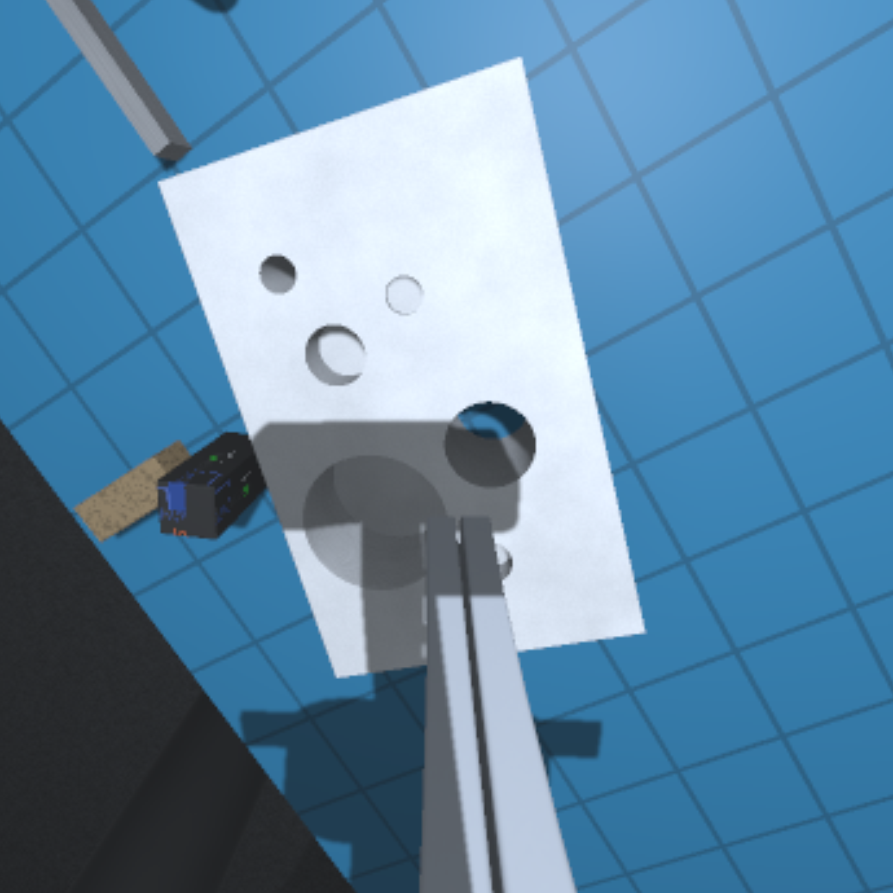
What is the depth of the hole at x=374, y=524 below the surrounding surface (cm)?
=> ~4.2 cm
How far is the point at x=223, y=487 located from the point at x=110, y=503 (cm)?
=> ~7.8 cm
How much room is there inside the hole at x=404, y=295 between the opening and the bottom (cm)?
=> ~0.3 cm
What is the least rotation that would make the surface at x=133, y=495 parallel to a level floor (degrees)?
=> ~0 deg
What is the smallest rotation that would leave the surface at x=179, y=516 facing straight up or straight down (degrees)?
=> ~0 deg
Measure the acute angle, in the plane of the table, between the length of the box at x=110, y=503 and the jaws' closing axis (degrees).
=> ~33 deg
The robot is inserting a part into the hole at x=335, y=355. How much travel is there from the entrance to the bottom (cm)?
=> ~1.6 cm
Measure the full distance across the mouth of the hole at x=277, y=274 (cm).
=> ~1.3 cm
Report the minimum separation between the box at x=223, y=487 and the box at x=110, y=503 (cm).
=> ~1.1 cm
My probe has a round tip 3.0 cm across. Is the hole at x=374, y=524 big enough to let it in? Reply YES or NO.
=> YES
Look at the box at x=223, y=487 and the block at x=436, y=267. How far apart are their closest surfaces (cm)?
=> ~1.6 cm
